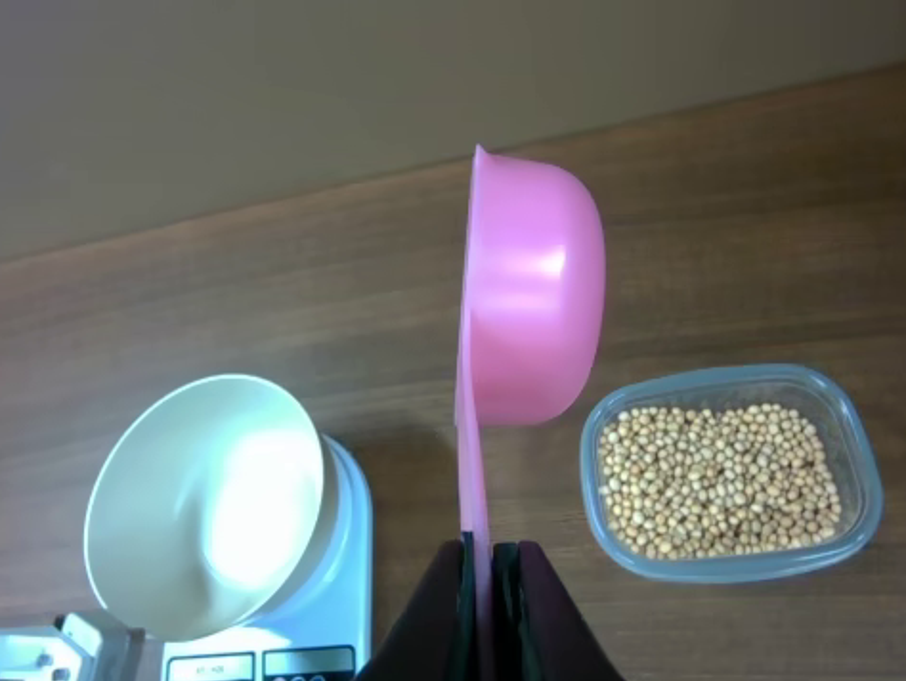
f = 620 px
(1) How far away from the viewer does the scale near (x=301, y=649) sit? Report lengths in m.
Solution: 0.414 m
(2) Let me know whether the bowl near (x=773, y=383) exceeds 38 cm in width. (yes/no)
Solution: No
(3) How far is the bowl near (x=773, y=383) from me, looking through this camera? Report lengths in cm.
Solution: 37.6 cm
